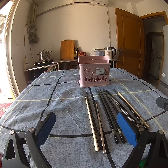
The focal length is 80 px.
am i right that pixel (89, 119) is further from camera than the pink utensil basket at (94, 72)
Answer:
No.
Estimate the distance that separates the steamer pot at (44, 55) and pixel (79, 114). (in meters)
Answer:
1.497m.
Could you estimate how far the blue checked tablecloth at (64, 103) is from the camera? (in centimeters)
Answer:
25.7cm.
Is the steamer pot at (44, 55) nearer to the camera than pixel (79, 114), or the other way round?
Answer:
Pixel (79, 114).
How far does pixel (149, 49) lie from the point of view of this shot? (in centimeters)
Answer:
214.3cm.
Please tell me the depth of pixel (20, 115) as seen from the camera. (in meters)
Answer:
0.190m.
